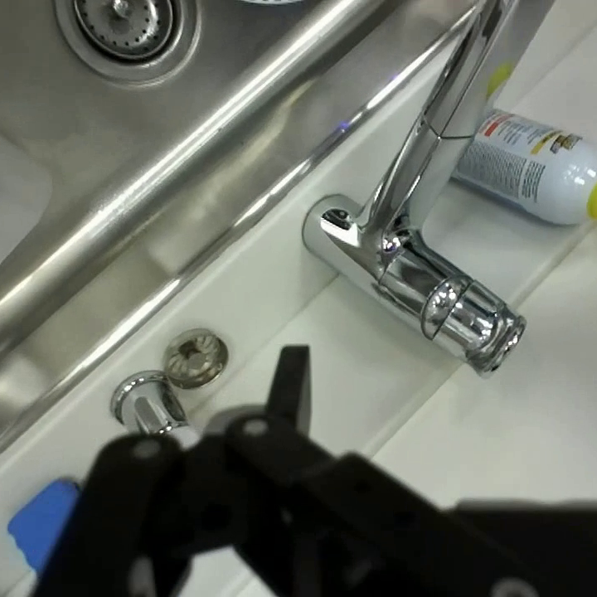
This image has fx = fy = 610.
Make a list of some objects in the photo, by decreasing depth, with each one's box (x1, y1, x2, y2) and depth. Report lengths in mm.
1. metal sink strainer: [54, 0, 197, 83], 511 mm
2. round metal cap: [164, 329, 229, 390], 498 mm
3. round metal cap: [111, 370, 188, 434], 474 mm
4. blue sponge: [7, 480, 79, 575], 472 mm
5. chrome faucet: [303, 0, 552, 376], 446 mm

